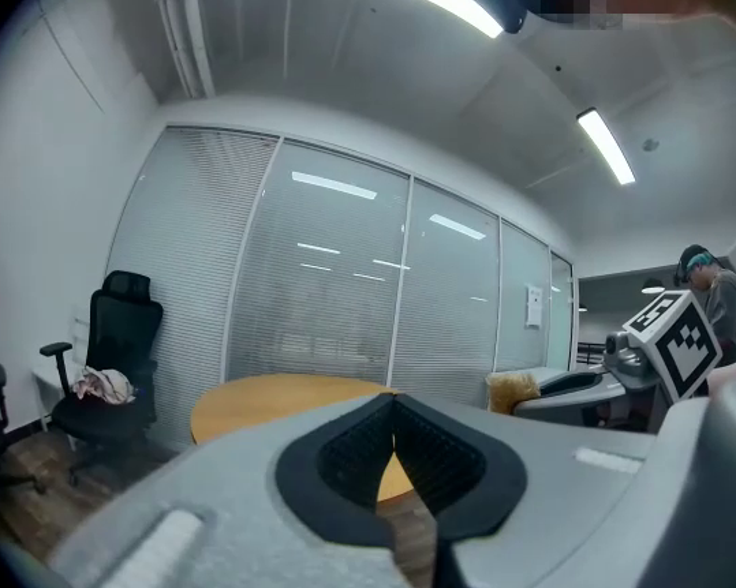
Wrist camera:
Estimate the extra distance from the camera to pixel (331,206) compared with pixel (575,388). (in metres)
1.29 m more distance.

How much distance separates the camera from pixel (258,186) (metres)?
Its depth is about 1.29 m.

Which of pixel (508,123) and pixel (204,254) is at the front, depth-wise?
Pretty sure it's pixel (204,254).

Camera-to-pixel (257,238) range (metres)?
I'd estimate 1.28 m.

